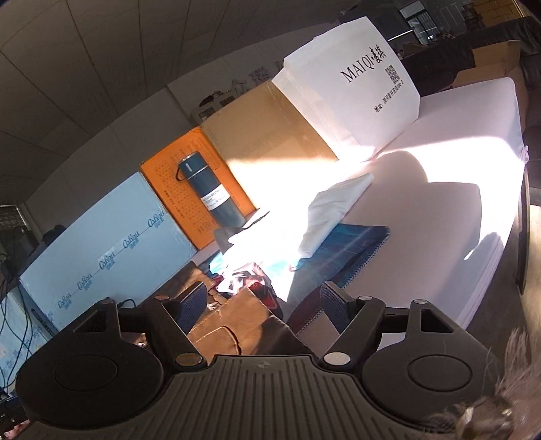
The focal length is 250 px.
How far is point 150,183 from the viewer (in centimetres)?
61.0

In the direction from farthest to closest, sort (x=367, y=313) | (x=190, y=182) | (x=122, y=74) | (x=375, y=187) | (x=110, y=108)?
1. (x=110, y=108)
2. (x=122, y=74)
3. (x=190, y=182)
4. (x=375, y=187)
5. (x=367, y=313)

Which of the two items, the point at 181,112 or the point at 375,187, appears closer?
the point at 375,187

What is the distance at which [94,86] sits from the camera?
2186mm

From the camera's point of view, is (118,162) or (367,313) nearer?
(367,313)

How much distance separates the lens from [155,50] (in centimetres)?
239.2

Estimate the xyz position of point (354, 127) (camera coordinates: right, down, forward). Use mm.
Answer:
(181, -192, 443)

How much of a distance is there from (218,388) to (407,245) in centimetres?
21.9

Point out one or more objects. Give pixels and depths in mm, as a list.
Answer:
- blue notebook (351,247): 268 mm

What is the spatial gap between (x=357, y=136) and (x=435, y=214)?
0.28m

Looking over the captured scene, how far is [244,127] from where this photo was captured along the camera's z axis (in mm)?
599

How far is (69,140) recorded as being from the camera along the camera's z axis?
282.3cm

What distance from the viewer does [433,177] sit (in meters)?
0.27

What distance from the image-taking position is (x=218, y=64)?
3.90 meters

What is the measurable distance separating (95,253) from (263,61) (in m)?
4.89

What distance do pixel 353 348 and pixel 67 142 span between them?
4.25m

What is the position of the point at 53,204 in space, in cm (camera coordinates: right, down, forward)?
(-356.3, -35.7, 319.8)

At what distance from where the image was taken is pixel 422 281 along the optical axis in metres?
0.17
